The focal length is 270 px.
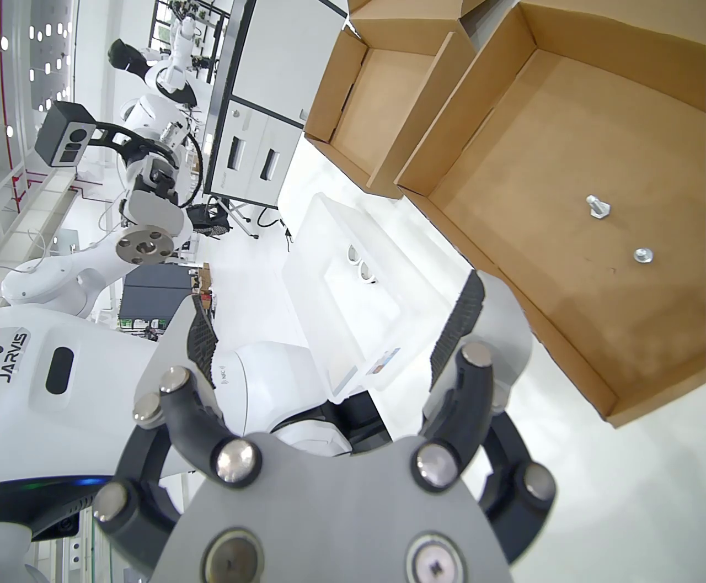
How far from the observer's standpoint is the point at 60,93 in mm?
4480

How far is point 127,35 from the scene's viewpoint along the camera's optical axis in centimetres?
405.5

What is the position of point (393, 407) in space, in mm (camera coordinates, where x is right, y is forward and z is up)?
(83, 411, -196)

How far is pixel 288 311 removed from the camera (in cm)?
217.4

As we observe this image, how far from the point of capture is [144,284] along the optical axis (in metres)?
3.612

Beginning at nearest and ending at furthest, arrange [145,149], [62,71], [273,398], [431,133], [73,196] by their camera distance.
[431,133], [145,149], [273,398], [62,71], [73,196]

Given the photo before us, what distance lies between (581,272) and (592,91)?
0.582 feet

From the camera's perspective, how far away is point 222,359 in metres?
0.504

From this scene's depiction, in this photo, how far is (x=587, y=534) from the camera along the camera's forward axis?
0.203m

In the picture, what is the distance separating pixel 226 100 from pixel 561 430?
1.081m

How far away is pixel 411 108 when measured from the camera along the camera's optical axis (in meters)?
0.331

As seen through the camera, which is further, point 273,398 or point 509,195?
point 273,398

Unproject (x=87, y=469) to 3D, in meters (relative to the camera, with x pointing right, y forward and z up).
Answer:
(-0.316, 0.307, -0.234)

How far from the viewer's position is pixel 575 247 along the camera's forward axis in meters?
0.235

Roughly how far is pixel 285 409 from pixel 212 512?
0.493 metres

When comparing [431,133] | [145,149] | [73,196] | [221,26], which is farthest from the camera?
[73,196]

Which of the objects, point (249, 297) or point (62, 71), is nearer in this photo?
point (249, 297)

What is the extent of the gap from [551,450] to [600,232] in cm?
21.2

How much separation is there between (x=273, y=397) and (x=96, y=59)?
7.055m

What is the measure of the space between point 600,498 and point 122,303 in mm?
4437

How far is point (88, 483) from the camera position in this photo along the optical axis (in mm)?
311

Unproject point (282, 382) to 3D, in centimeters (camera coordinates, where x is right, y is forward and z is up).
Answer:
(-11.2, 51.1, -19.2)

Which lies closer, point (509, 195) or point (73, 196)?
point (509, 195)
